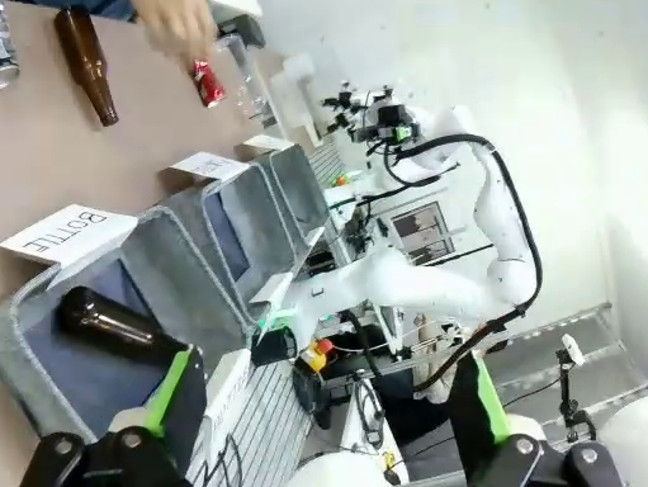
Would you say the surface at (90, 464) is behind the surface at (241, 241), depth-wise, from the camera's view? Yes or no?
no
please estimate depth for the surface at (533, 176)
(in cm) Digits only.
313.4
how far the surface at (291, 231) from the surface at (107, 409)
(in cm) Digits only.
55.3
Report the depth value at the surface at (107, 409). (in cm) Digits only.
44.2
